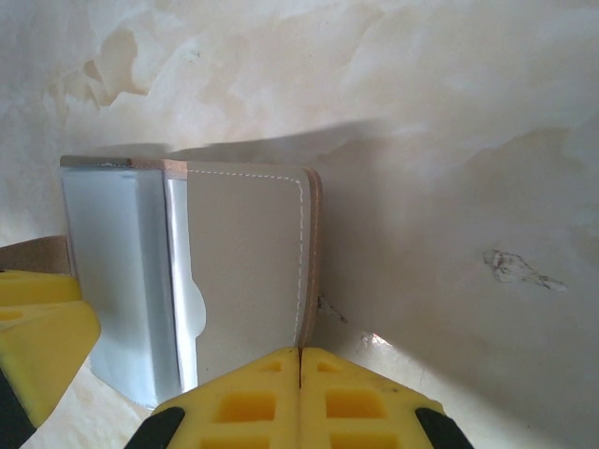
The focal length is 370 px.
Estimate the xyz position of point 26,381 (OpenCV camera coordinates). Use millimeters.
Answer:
(-83, 46, 111)

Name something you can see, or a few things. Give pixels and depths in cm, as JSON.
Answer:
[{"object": "marbled table", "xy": [449, 141], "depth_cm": 8.4}]

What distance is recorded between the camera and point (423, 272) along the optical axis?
0.093 metres

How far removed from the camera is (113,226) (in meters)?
0.131

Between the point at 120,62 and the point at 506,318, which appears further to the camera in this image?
the point at 120,62

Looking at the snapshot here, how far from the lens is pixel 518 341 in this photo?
83 mm

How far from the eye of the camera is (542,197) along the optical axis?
0.251 feet

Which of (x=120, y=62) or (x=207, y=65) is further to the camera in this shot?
(x=120, y=62)

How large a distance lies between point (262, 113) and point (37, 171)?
16.2 centimetres

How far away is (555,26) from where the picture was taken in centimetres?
7.0

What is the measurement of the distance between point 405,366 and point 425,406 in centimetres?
3.8

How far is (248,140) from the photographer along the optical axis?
117 millimetres

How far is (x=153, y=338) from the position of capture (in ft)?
0.432

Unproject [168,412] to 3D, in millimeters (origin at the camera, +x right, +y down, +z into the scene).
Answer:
(-22, 32, 63)

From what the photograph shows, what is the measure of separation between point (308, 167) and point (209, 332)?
2.53 inches

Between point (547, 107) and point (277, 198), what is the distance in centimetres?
6.2

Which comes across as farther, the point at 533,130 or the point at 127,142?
the point at 127,142

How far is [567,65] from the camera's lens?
2.77 inches
